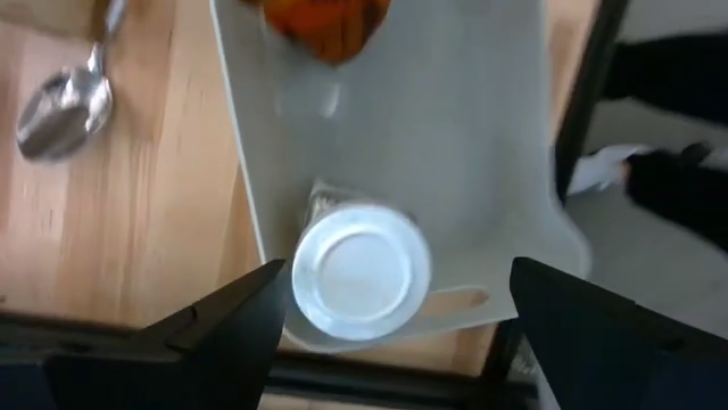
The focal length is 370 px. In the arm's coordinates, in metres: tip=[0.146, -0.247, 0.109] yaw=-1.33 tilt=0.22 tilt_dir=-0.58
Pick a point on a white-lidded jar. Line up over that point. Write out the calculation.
White-lidded jar: pixel (361, 271)
Spot straight below the gripper: (401, 272)
Error right in the image ~ -0.013 m
Error up in the image ~ 0.002 m
Image right, in the arm's axes = (cos(yaw), sin(yaw)) = (cos(-1.33), sin(-1.33)) = (0.238, -0.971)
Image up, in the arm's axes = (-sin(yaw), cos(yaw)) = (0.971, 0.238)
Move = error right * image right + error up * image up = -0.013 * (0.238, -0.971) + 0.002 * (0.971, 0.238) = (-0.001, 0.013) m
Goal = tip + move = (0.146, -0.247) + (-0.001, 0.013) = (0.145, -0.234) m
Distance to move = sqrt((-0.001)**2 + 0.013**2) = 0.013 m
Lined up already (within 0.02 m)? 0.013 < 0.02, so yes
